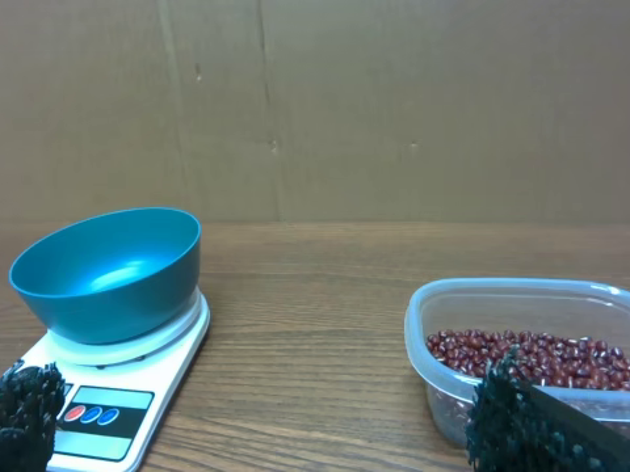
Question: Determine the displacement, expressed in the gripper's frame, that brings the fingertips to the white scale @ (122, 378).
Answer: left 12.1 cm; down 17.5 cm; forward 18.8 cm

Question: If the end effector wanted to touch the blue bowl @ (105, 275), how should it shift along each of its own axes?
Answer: left 17.8 cm; down 15.5 cm; forward 31.7 cm

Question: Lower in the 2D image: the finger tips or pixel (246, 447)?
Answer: pixel (246, 447)

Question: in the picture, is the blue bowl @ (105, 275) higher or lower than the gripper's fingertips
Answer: higher

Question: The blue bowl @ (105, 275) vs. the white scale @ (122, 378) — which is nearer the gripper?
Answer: white scale

